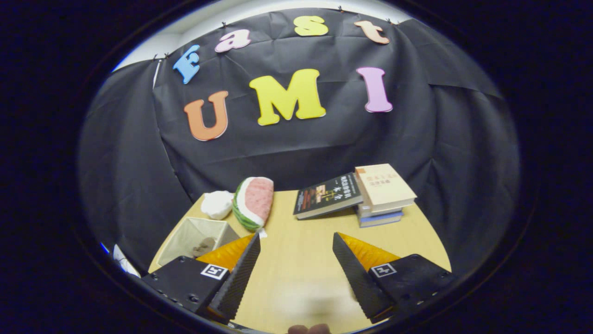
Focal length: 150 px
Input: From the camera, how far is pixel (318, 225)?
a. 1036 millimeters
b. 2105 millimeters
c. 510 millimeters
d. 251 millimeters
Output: c.
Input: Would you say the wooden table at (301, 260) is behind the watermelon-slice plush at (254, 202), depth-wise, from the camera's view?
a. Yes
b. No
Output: b.
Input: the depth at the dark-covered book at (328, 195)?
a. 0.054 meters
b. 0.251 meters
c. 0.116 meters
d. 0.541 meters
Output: d.
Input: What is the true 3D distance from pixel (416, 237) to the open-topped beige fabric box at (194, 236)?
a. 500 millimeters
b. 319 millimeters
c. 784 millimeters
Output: c.
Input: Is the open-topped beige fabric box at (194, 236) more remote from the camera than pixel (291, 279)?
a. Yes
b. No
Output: a.
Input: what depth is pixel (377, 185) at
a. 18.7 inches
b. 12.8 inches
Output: a.
